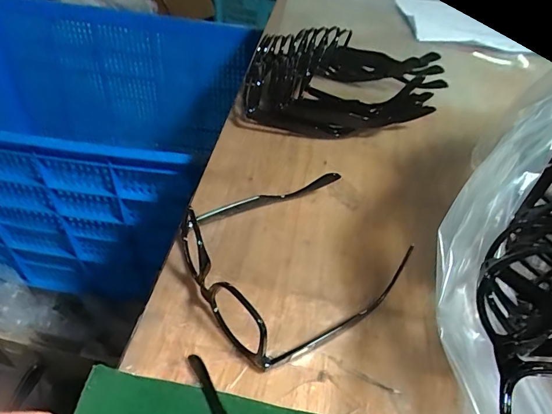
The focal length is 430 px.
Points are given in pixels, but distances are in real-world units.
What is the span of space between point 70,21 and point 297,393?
93.4 centimetres

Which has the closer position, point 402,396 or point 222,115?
point 402,396

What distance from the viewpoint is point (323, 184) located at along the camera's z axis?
408 millimetres

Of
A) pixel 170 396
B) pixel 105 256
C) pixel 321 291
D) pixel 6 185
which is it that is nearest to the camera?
pixel 170 396

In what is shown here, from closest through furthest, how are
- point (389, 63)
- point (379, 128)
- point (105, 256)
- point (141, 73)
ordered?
point (379, 128)
point (389, 63)
point (105, 256)
point (141, 73)

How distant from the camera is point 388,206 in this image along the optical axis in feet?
1.37

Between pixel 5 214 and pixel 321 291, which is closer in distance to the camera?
pixel 321 291

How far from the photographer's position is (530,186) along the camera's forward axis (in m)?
0.28

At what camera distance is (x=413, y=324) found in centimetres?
32.7

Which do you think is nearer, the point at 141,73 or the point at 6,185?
the point at 6,185

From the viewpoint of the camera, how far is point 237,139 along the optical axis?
47.1cm

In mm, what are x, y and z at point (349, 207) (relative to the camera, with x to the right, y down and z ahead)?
(72, 1, 416)

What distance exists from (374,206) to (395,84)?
0.819 feet

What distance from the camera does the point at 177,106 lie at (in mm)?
946

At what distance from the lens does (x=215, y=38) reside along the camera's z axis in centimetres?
82.4

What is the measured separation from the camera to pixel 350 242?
0.39m

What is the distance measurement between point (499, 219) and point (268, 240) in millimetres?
181

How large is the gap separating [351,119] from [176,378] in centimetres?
32.7

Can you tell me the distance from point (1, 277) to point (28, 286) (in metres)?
0.05

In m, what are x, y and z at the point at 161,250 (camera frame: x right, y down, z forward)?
(-0.191, 0.072, 0.708)

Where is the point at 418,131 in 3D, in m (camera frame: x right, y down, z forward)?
(0.171, -0.091, 0.511)

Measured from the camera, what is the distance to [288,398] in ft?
0.92

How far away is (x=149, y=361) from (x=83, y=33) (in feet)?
2.79
